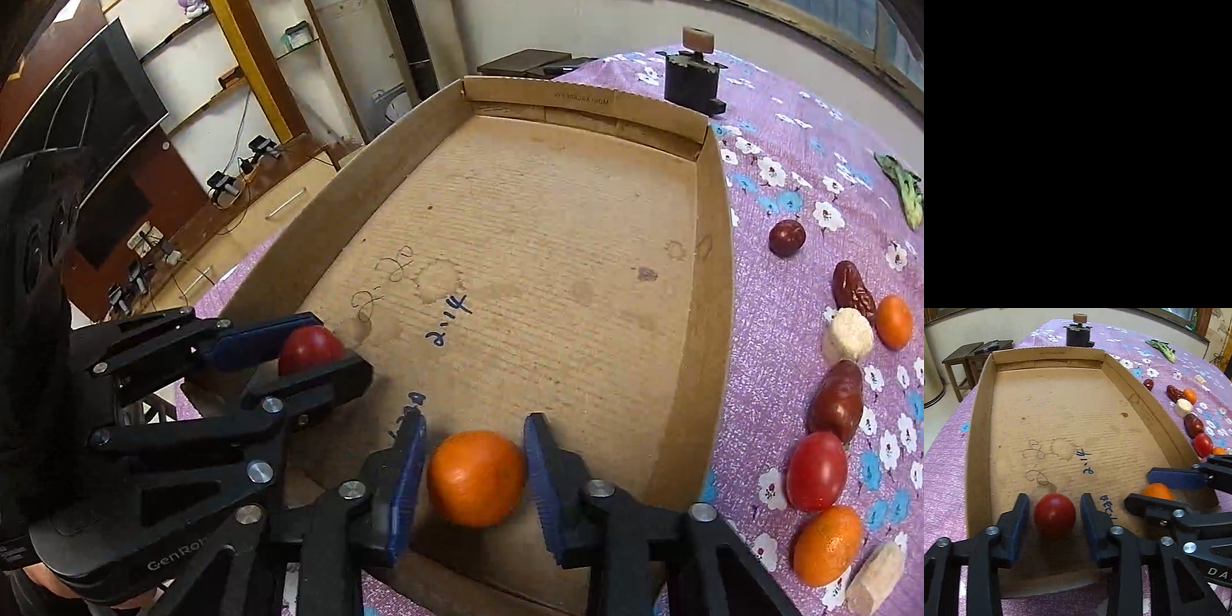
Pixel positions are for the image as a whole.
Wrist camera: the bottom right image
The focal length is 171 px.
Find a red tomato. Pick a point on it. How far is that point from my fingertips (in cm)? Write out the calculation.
Where the fingertips would meet: at (1053, 498), depth ≈ 13.1 cm
Red tomato: at (1054, 514), depth ≈ 10.1 cm
Ahead = object depth - fingertip depth = 10.1 - 13.1 = -3.0 cm
Right of the fingertips ≈ 0.1 cm
Down from the fingertips ≈ 0.2 cm
Distance = sqrt(ahead^2 + right^2 + down^2) = sqrt((-3.0)^2 + 0.1^2 + 0.2^2) = 3.0 cm
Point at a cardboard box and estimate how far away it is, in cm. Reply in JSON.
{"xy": [979, 427], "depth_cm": 15.1}
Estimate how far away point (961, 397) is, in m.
1.442
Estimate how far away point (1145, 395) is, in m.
0.194
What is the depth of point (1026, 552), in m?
0.109
